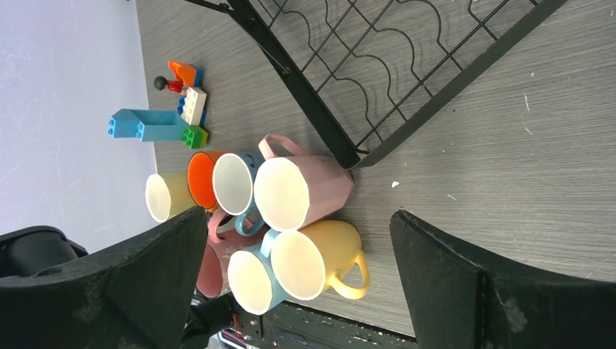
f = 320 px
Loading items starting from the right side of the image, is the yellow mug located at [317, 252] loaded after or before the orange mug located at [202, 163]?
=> before
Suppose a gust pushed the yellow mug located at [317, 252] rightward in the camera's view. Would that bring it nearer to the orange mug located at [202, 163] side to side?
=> no
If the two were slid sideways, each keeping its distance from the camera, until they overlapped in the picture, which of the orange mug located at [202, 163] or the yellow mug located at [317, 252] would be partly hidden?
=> the orange mug
